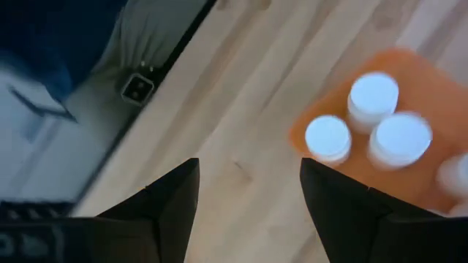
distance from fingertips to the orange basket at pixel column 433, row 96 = 24.2 cm
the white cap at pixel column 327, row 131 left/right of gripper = right
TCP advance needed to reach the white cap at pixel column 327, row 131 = 9.6 cm
